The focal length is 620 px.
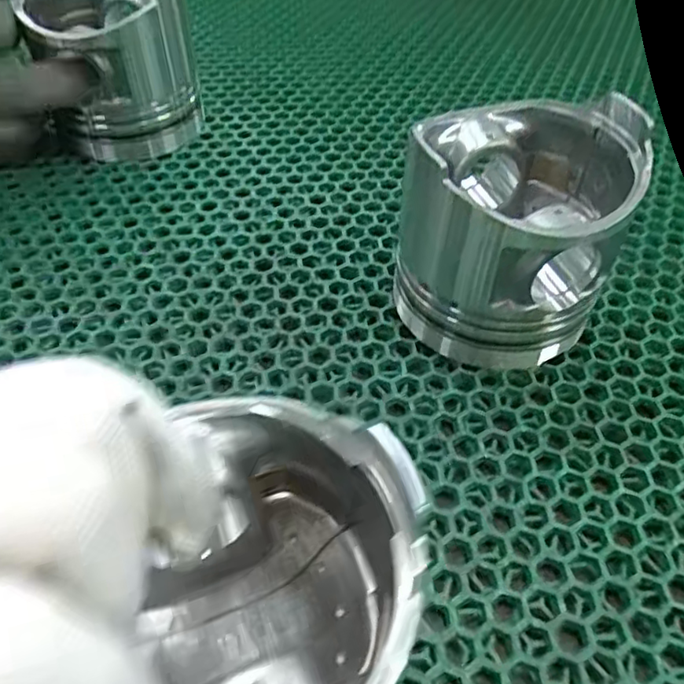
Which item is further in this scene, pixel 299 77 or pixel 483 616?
pixel 299 77

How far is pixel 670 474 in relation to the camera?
236 millimetres

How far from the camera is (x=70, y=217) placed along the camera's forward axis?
0.33m

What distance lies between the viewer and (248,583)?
186 mm

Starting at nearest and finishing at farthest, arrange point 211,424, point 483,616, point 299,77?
point 211,424, point 483,616, point 299,77

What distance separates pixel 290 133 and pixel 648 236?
21.5 centimetres

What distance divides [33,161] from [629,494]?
34.6 cm

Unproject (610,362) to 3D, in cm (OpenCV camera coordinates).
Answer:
(11.7, 0.9, 27.1)

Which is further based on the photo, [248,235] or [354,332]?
[248,235]

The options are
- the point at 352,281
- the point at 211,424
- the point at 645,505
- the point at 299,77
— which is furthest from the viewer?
the point at 299,77

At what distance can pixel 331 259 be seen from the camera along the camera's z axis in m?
0.31

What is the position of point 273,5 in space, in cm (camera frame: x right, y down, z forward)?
(-5.7, -28.4, 52.8)

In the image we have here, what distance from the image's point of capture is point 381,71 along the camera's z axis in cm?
44.1

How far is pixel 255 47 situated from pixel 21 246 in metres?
0.25

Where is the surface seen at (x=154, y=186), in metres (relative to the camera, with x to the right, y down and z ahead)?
(-0.104, -0.086, 0.345)

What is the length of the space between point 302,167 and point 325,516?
237 mm

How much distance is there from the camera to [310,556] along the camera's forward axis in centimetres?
18.3

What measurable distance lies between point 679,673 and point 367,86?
372 mm

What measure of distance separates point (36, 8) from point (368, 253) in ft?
0.78

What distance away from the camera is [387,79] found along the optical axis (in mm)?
433

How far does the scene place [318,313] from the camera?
28.8 centimetres

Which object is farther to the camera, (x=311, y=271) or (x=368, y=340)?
(x=311, y=271)

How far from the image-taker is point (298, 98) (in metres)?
0.41
